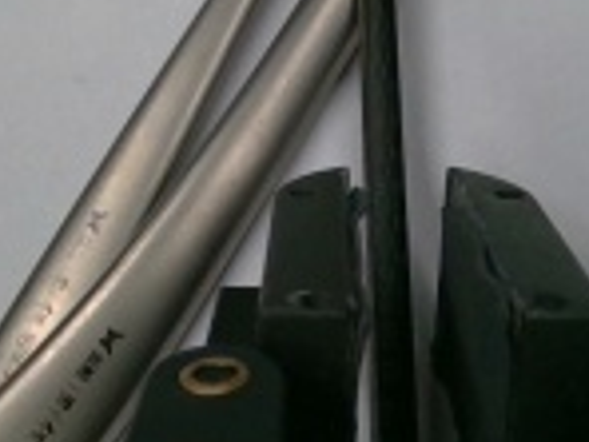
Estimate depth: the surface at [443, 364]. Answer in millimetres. Roughly 89 mm from the viewpoint.
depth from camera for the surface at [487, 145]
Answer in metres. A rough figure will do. Close to 0.13 m.
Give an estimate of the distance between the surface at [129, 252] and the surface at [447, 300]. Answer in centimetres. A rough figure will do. Roughly 5 cm.
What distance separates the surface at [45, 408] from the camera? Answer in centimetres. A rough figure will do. Roughly 12 cm.
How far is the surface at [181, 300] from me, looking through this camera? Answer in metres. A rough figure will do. Around 0.12 m.
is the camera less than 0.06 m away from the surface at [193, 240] no
